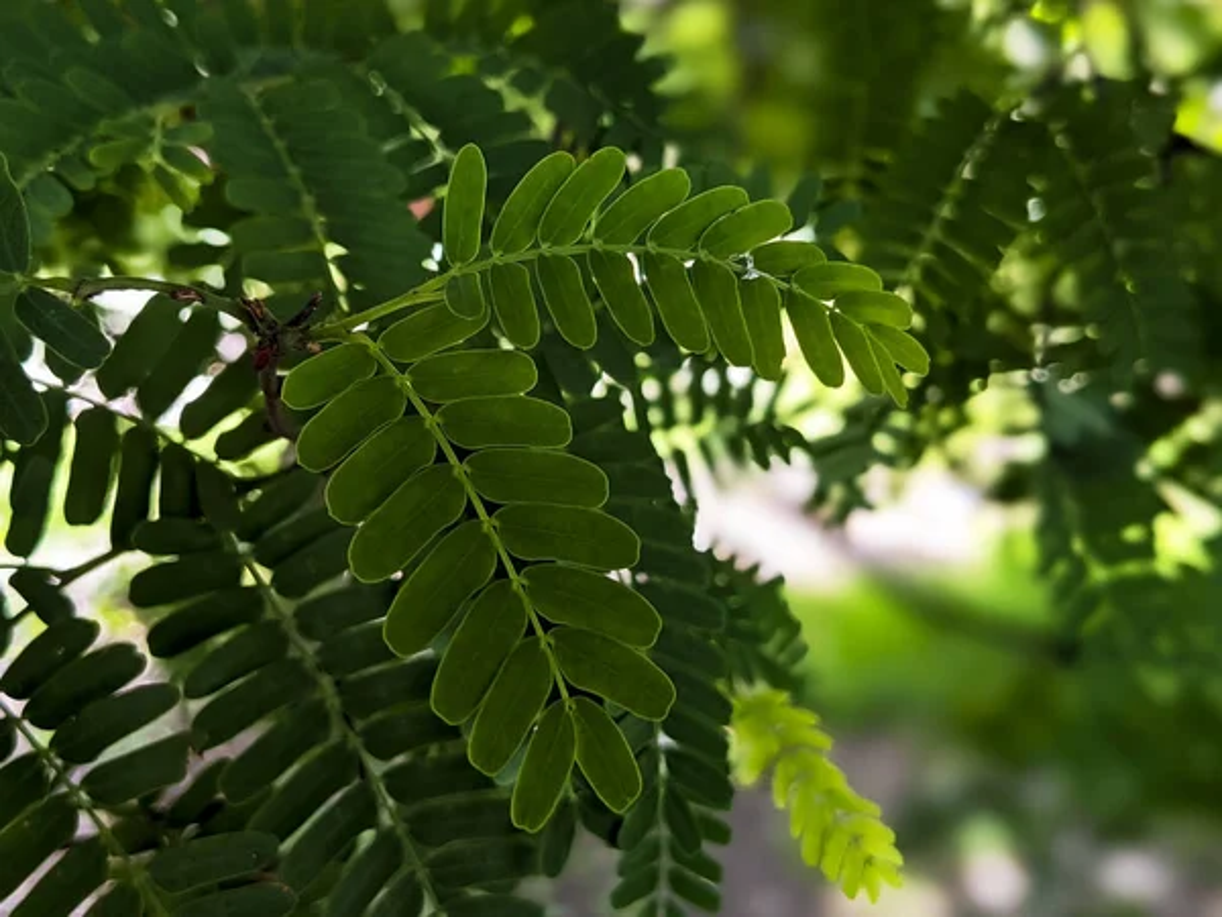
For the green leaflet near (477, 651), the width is 6 mm.
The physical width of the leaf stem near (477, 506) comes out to 1 mm.
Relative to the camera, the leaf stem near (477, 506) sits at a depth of 175 mm.
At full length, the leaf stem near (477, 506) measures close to 45 mm.
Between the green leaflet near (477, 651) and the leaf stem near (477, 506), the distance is 16 mm.
